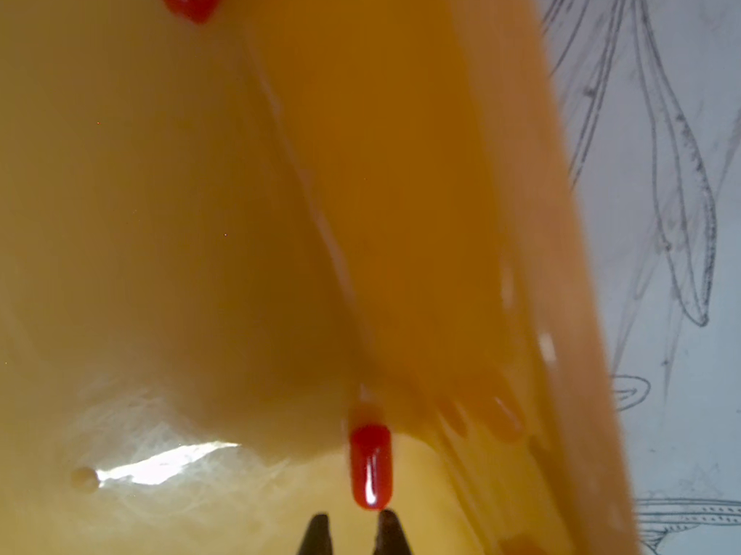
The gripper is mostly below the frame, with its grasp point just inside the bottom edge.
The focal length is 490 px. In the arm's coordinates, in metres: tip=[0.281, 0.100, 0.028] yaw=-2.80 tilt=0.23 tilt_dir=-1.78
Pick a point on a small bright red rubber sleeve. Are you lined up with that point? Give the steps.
Small bright red rubber sleeve: at (370, 468)
Spot straight below the gripper: (344, 481)
Error right in the picture ≈ 0.006 m
Error up in the picture ≈ 0.004 m
Picture right, in the arm's axes = (cos(yaw), sin(yaw)) = (cos(-2.80), sin(-2.80)) = (-0.942, -0.335)
Picture up, in the arm's axes = (-sin(yaw), cos(yaw)) = (0.335, -0.942)
Move = error right * picture right + error up * picture up = 0.006 * (-0.942, -0.335) + 0.004 * (0.335, -0.942) = (-0.004, -0.006) m
Target = tip + move = (0.281, 0.100) + (-0.004, -0.006) = (0.277, 0.094) m
Length of the move = sqrt((-0.004)^2 + (-0.006)^2) = 0.007 m
Lined up (within 0.02 m)? 0.007 < 0.02, so yes
